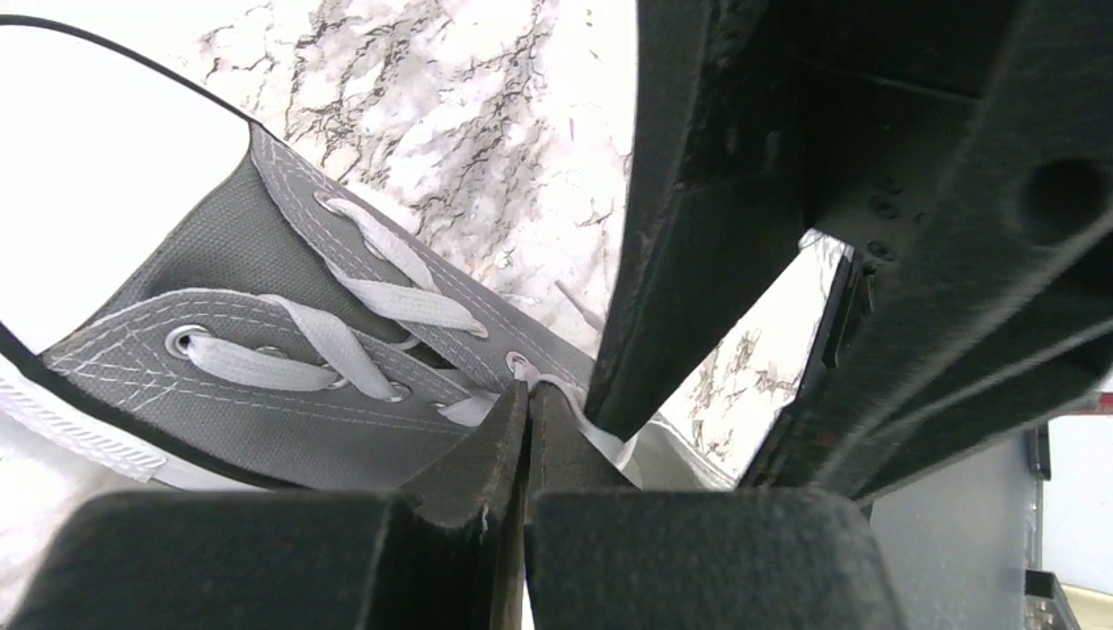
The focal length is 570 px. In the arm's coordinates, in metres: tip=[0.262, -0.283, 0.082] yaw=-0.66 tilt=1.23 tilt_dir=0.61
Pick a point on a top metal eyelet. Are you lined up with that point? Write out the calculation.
Top metal eyelet: at (187, 331)
Where the gripper would land if lowered straight down: (534, 393)
Offset right in the picture ≈ -0.076 m
Offset up in the picture ≈ 0.010 m
Picture right, in the arm's axes = (cos(yaw), sin(yaw)) = (cos(-0.66), sin(-0.66)) = (0.790, -0.613)
Picture up, in the arm's axes = (-sin(yaw), cos(yaw)) = (0.613, 0.790)
Move = offset right × picture right + offset up × picture up = -0.076 × (0.790, -0.613) + 0.010 × (0.613, 0.790) = (-0.054, 0.054) m
Goal = tip + move = (0.262, -0.283) + (-0.054, 0.054) = (0.208, -0.229) m
Length of the move = √((-0.054)² + 0.054²) = 0.076 m
Lined up (within 0.02 m)? 0.076 ≥ 0.02, so no
